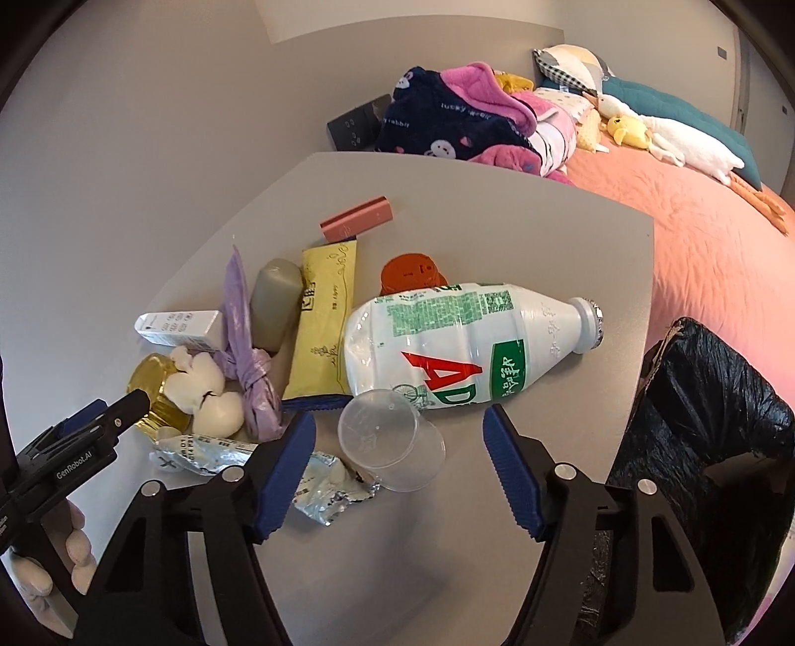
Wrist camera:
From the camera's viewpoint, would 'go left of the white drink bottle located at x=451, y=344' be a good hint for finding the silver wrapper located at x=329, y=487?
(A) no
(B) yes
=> B
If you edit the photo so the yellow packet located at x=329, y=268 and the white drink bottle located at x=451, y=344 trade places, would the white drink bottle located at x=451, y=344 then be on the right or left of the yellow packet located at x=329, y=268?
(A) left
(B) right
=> A
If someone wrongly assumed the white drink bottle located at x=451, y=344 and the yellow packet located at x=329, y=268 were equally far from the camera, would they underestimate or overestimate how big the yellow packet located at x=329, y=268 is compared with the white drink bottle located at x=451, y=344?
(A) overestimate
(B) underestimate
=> B
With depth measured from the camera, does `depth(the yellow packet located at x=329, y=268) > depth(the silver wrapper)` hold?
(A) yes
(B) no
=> A
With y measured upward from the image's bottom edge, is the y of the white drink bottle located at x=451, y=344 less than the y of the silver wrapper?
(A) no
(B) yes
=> A
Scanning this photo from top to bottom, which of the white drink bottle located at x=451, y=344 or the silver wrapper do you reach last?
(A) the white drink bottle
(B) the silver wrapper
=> B
